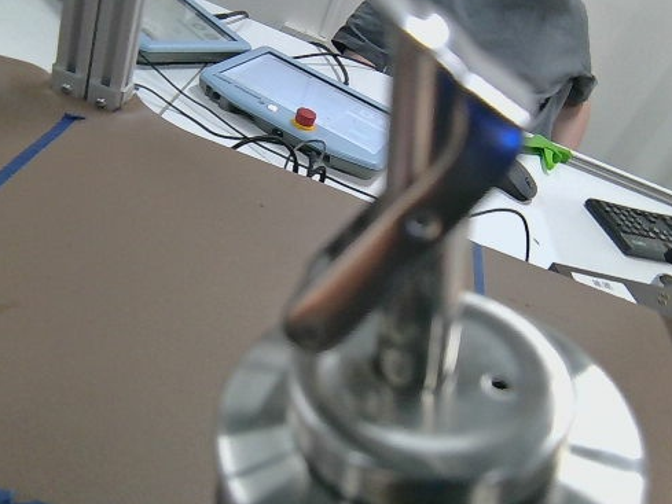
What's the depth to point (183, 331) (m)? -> Roughly 0.418 m.
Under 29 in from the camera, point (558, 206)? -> No.
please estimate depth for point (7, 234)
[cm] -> Roughly 43.0 cm.
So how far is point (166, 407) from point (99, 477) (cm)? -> Roughly 5.8 cm.
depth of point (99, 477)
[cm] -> Roughly 32.1 cm.
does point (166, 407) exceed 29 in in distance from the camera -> No.
